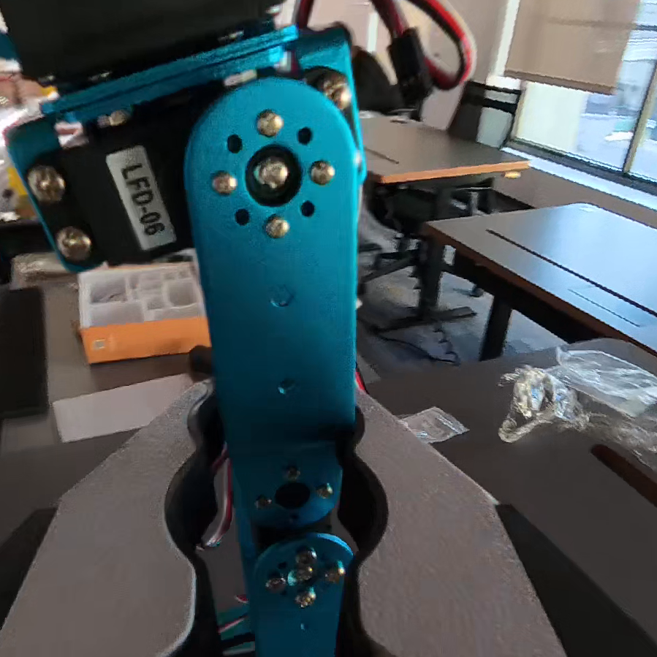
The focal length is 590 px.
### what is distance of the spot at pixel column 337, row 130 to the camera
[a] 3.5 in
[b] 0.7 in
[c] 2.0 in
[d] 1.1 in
a

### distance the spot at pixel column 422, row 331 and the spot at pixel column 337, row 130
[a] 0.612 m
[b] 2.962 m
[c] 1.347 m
b

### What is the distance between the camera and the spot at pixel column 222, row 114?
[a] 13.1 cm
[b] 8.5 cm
b

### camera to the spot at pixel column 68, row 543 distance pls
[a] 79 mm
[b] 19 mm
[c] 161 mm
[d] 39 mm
a

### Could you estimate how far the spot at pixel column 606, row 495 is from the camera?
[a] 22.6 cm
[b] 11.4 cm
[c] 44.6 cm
c

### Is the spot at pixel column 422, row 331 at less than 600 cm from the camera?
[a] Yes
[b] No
a

